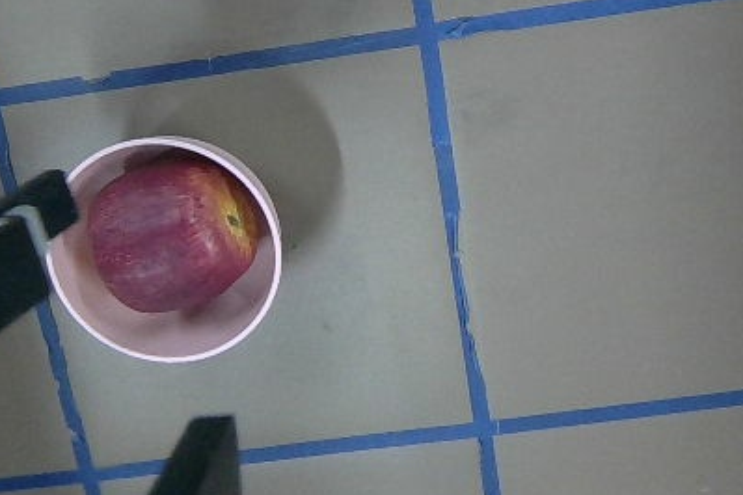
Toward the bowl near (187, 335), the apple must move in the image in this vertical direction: down.
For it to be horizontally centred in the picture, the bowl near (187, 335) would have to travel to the right.
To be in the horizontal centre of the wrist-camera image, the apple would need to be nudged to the right.
